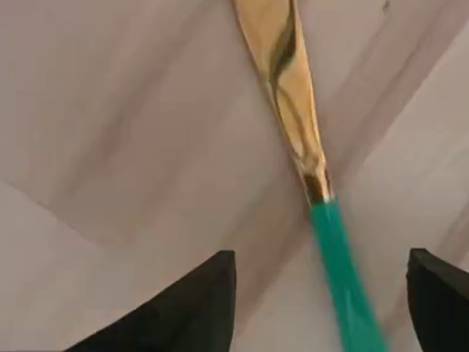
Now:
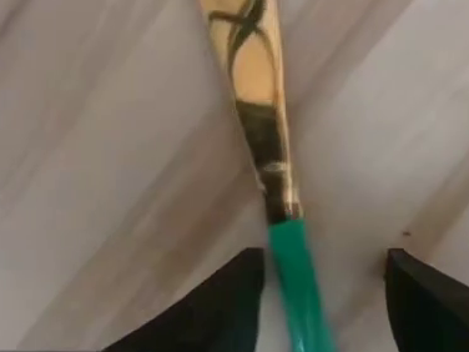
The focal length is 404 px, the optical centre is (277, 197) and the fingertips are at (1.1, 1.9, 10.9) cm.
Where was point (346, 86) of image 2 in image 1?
[371, 154]
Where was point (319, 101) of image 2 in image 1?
[352, 166]
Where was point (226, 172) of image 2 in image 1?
[288, 214]
